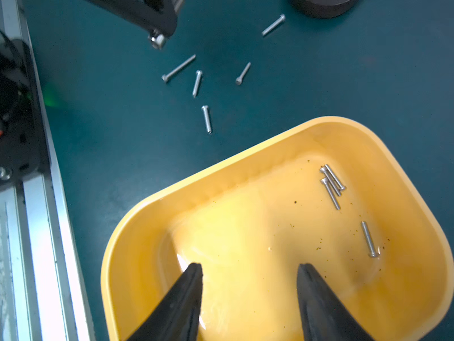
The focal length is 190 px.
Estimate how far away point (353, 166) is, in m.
0.216
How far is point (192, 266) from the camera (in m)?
0.091
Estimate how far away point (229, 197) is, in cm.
22.0
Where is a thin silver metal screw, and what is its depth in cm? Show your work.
Location: (182, 65)
Endpoints: (163, 80), (194, 54)
Size in pixels = sqrt((194 - 163)**2 + (80 - 54)**2) = 40 px
Real size ~ 6.0 cm
Depth = focal length * real size / size in pixels = 190 * 6.0 / 40 = 28.5 cm
